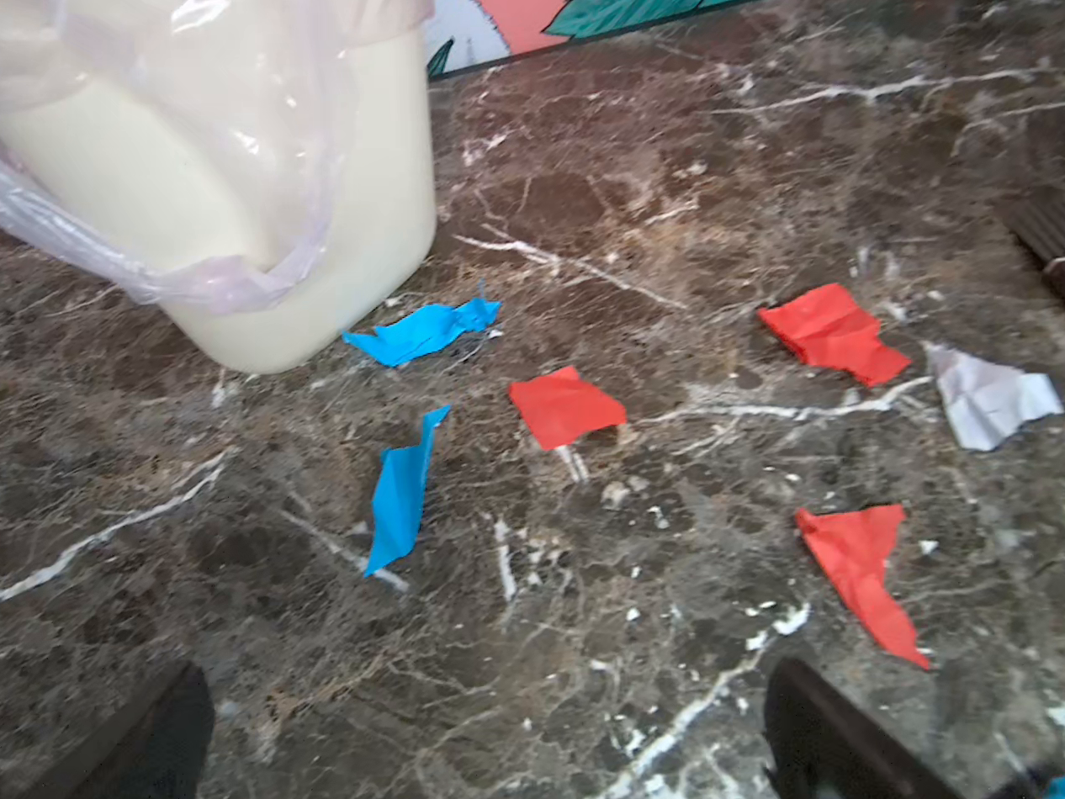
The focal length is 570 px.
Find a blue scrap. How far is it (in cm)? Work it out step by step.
Position in the image: (423, 330)
Edges: (365, 352), (500, 305)
Apparent span = √((500 − 365)² + (352 − 305)²) = 143 px
True span ≈ 9.1 cm
Distance = focal length × true span / apparent span = 570 × 9.1 / 143 = 36.3 cm
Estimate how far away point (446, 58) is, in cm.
53.2
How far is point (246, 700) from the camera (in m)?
0.279
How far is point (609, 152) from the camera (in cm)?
45.0
